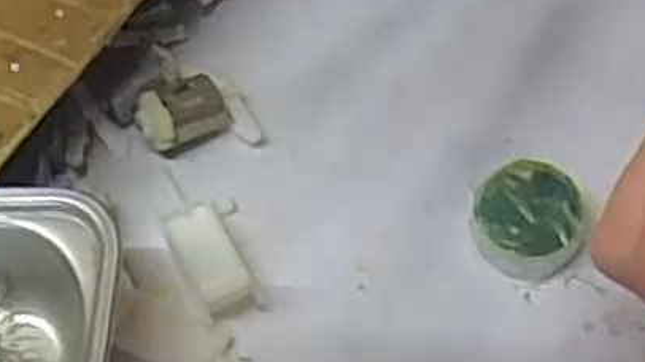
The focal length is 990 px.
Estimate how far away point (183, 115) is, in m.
0.318
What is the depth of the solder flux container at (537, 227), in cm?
30.3
